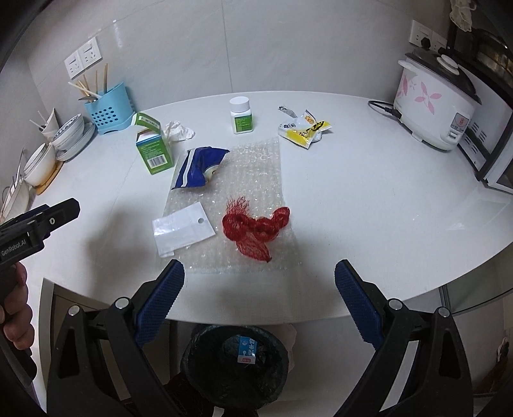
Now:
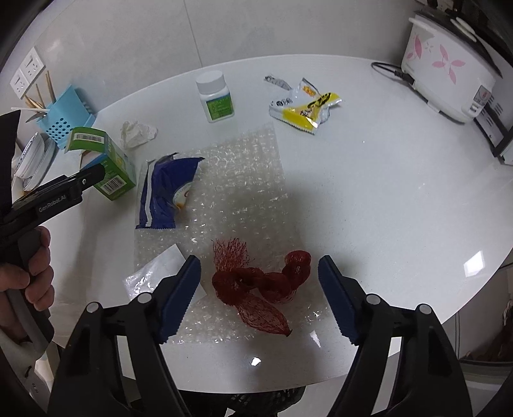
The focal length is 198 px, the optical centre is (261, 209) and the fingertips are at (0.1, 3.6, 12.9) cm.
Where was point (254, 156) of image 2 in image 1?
[262, 156]
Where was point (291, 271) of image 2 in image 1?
[276, 220]
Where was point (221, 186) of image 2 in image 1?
[237, 171]
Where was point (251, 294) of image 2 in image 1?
[247, 235]
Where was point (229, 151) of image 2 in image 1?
[246, 151]
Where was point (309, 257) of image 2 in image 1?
[289, 211]
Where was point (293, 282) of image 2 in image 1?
[276, 226]
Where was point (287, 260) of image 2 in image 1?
[274, 214]
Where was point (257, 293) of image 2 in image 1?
[251, 235]
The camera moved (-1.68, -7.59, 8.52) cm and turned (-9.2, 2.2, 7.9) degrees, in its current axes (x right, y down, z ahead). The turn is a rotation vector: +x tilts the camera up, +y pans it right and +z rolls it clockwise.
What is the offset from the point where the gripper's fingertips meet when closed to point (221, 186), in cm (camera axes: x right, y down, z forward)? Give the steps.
Same point in image 1: (237, 171)
Lens distortion: small
Corrected for the turn = (237, 171) rotated by (9.2, -2.2, -7.9) degrees = (220, 141)
Shift in y = 141 - 186 = -45 px
Pixels from centre = 141 - 209 = -68 px
Depth = (focal length × move down - pixels from centre × move ahead) / shift = (198 × (-7.59) - (-68) × 8.52) / (-45) = (-1502.82 - (-579.36)) / (-45) = -923.46 / (-45) = 20.5 cm
Right of the camera = (x - centre x) × depth / focal length = (221 - 261) × 20.5 / 198 = -4.1 cm
Down from the camera = (y - centre y) × depth / focal length = (186 - 209) × 20.5 / 198 = -2.4 cm
From the fingertips = (right, down, depth) - fingertips = (-4.1, -2.4, 20.5) - (0.1, 3.6, 12.9) = (-4.2, -6.0, 7.6) cm
Would the fingertips close on that exact spot? no
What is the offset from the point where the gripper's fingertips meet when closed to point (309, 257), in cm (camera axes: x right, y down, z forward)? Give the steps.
Same point in image 1: (289, 211)
Lens distortion: small
Corrected for the turn = (289, 211) rotated by (9.2, -2.2, -7.9) degrees = (279, 176)
Shift in y = 176 - 257 = -81 px
Pixels from centre = 176 - 209 = -33 px
Depth = (focal length × move down - pixels from centre × move ahead) / shift = (198 × (-7.59) - (-33) × 8.52) / (-81) = (-1502.82 - (-281.16)) / (-81) = -1221.66 / (-81) = 15.1 cm
Right of the camera ≈ 3.8 cm
Down from the camera ≈ 3.8 cm
From the fingertips = (right, down, depth) - fingertips = (3.8, 3.8, 15.1) - (0.1, 3.6, 12.9) = (3.7, 0.2, 2.2) cm
Would the fingertips close on that exact spot? no
